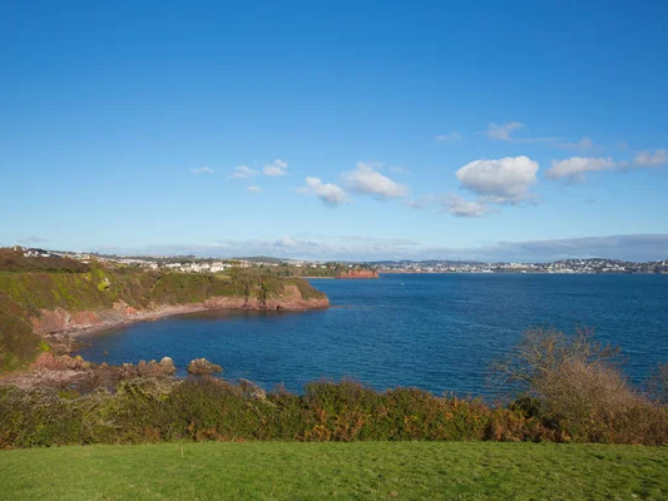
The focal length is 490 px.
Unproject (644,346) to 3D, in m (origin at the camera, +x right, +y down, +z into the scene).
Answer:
(30.72, 9.50, 49.04)

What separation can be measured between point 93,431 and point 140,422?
5.35 ft

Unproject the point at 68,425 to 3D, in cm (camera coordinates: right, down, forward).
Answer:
(-966, 636, 1791)

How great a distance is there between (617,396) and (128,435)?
18.8 metres

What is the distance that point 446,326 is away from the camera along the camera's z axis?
223 ft

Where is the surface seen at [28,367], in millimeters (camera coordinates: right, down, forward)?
(-24444, 9382, 39341)

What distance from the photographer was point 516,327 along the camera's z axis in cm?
6559

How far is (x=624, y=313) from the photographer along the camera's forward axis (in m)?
78.6

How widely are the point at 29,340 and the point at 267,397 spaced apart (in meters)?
31.5

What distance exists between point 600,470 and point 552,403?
716cm

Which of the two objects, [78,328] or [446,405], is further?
[78,328]

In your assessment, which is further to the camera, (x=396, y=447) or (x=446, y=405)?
(x=446, y=405)

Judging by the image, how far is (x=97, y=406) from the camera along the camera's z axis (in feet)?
62.1

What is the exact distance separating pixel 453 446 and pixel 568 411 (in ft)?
17.9

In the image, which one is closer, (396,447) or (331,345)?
(396,447)

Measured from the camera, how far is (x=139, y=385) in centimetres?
1990

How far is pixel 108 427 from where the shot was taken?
18.2 meters

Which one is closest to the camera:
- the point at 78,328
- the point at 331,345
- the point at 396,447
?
the point at 396,447

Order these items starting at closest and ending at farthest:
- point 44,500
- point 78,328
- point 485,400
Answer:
point 44,500
point 485,400
point 78,328

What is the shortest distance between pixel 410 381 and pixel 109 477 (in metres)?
29.1

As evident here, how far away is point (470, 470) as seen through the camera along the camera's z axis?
12.6 m

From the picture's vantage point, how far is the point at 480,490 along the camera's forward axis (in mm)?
10721

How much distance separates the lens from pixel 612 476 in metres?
11.9
